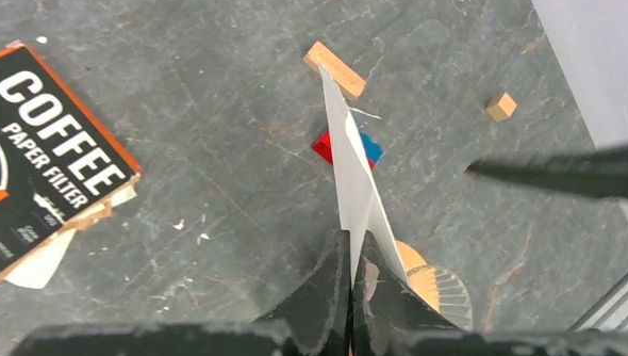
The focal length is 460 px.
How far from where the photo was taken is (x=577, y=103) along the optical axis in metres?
0.680

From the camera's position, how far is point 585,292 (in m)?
0.620

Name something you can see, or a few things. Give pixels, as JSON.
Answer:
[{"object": "wooden block", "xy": [334, 71]}]

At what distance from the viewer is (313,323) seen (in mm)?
77

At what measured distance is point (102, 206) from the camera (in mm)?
396

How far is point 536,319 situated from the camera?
580mm

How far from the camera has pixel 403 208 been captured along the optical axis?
1.758 ft

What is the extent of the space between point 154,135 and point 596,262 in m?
0.618

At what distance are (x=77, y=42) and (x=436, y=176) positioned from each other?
0.405 metres

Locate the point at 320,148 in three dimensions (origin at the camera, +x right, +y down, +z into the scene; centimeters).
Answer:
(0.9, -3.1, 49.6)

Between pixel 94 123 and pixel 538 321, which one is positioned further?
pixel 538 321

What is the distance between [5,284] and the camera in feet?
1.285

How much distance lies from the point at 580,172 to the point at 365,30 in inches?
17.72

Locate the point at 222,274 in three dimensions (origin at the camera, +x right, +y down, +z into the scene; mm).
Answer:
(-86, 93, 452)

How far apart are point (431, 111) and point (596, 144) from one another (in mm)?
312

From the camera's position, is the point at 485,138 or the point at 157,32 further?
the point at 485,138

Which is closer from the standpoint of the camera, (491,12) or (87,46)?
(87,46)

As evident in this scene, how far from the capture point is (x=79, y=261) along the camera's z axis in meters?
0.412
